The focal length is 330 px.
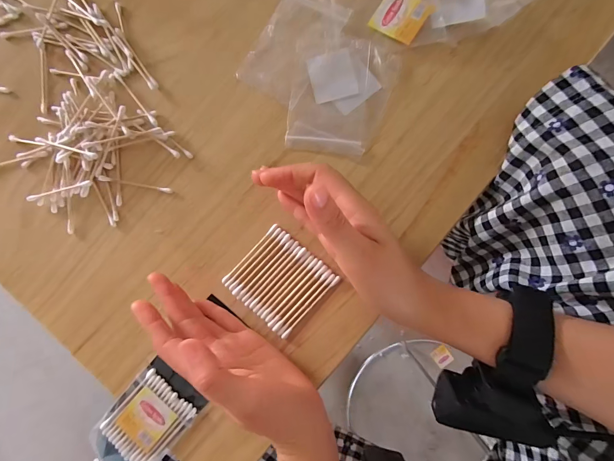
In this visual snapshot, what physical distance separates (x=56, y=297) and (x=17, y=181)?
114 mm

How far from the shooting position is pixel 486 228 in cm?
28.2

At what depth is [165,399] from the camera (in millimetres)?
275

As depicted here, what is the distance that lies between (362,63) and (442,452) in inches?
32.82

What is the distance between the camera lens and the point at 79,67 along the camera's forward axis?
0.955 feet

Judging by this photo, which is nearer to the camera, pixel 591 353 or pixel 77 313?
pixel 591 353

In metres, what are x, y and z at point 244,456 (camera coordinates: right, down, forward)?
(-0.054, 0.191, 0.277)

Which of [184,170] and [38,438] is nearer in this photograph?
[184,170]

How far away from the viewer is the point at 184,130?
0.291 m

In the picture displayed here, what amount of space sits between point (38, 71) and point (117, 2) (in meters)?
0.099

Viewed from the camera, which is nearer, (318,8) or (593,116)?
(593,116)

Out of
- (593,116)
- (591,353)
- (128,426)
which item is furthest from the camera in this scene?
(128,426)

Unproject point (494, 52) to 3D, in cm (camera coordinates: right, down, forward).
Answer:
(16.0, -15.4, 29.4)

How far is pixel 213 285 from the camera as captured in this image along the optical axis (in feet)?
0.940

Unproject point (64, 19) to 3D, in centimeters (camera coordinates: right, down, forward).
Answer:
(-23.1, -20.0, 29.6)

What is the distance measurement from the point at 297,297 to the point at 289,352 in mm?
46

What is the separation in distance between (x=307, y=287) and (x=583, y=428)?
0.227 metres

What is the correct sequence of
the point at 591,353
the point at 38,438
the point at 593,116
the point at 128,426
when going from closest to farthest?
the point at 591,353 < the point at 593,116 < the point at 128,426 < the point at 38,438

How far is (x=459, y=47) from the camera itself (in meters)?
0.293

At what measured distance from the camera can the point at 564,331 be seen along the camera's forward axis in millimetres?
216

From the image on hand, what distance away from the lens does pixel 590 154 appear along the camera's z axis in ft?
0.766

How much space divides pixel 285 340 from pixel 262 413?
8.7 cm

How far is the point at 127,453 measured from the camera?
0.900 feet
